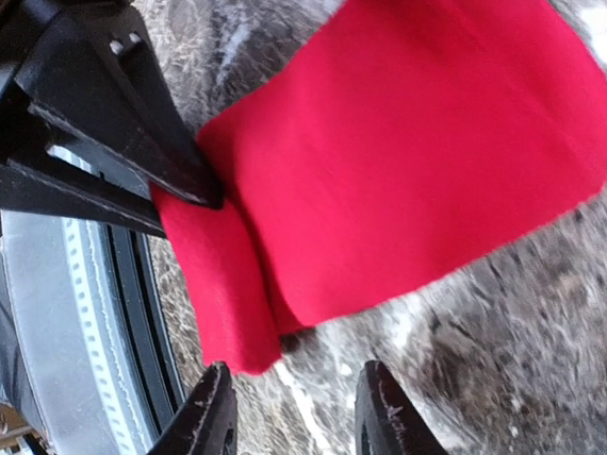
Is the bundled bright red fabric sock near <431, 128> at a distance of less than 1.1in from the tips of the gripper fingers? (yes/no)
no
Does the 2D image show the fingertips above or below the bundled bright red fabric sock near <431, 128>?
below
